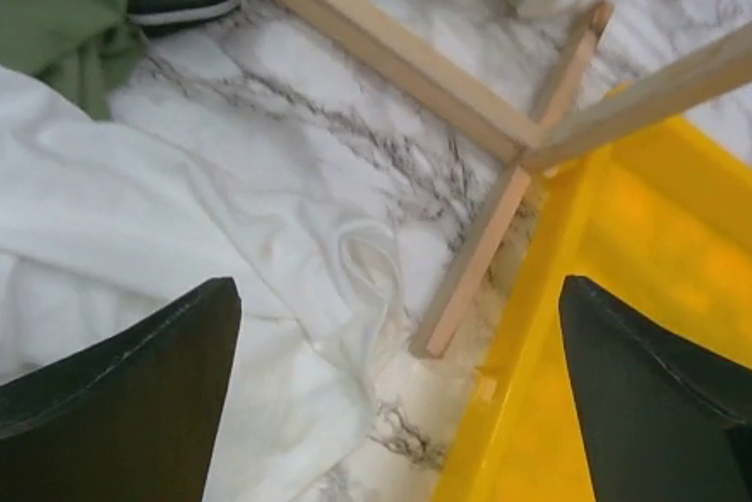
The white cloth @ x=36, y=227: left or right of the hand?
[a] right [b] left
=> [b] left
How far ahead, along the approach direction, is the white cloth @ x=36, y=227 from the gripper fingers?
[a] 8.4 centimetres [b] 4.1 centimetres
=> [a] 8.4 centimetres
